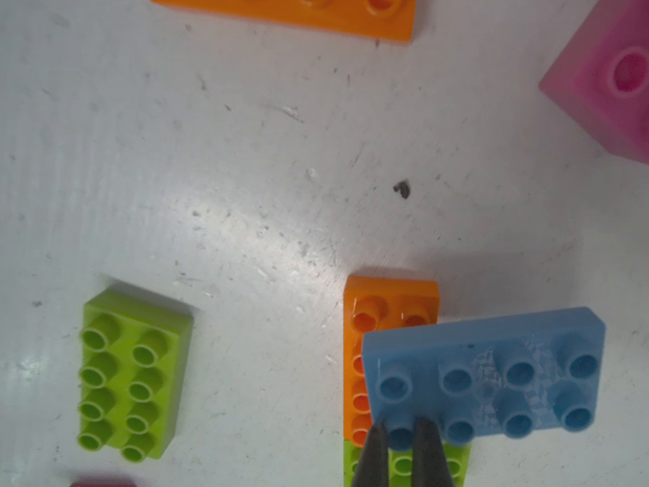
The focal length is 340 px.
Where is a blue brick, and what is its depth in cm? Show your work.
Position in the image: (494, 376)
Opposite edges: (481, 320), (494, 433)
Span in the image = √((494 - 481)² + (433 - 320)²) = 114 px
Physical span ≈ 3.3 cm
Depth = focal length · physical span / span in the image = 340 · 3.3 / 114 = 9.8 cm
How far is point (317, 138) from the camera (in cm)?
10.3
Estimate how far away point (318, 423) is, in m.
0.145
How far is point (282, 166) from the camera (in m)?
0.106
